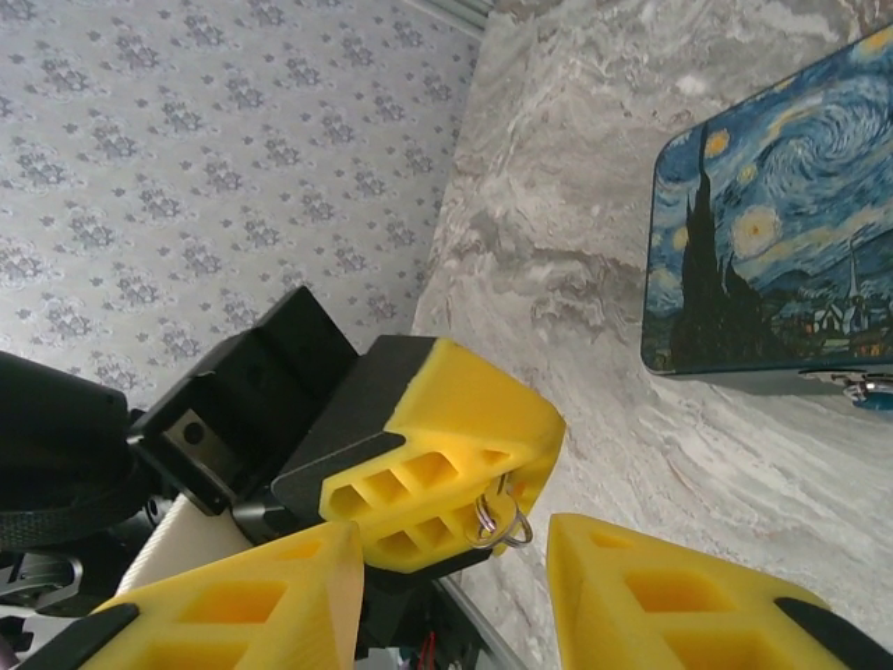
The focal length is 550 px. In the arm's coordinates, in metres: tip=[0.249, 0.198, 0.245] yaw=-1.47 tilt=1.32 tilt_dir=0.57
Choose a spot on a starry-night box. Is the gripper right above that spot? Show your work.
Starry-night box: pixel (776, 267)
Spot straight below the gripper: right of the picture
Error right in the picture ≈ 0.003 m
Error up in the picture ≈ 0.122 m
Picture right, in the arm's axes = (cos(yaw), sin(yaw)) = (cos(-1.47), sin(-1.47)) = (0.101, -0.995)
Picture up, in the arm's axes = (-sin(yaw), cos(yaw)) = (0.995, 0.101)
Move = error right × picture right + error up × picture up = 0.003 × (0.101, -0.995) + 0.122 × (0.995, 0.101) = (0.122, 0.009) m
Goal = tip + move = (0.249, 0.198) + (0.122, 0.009) = (0.371, 0.207) m
Distance to move = √(0.122² + 0.009²) = 0.122 m
Lined up (within 0.02 m)? 0.122 ≥ 0.02, so no
